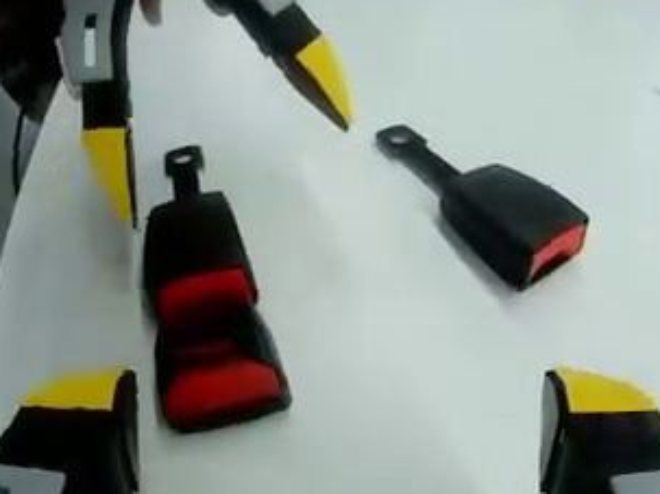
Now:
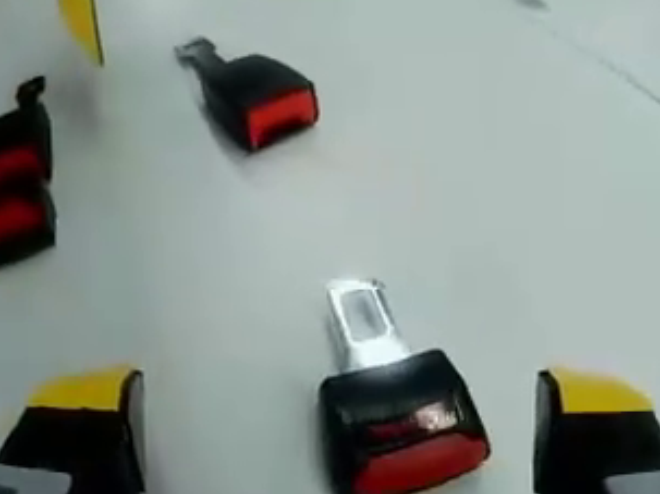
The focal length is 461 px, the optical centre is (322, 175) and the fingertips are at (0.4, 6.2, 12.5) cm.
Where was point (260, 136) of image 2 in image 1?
[534, 272]
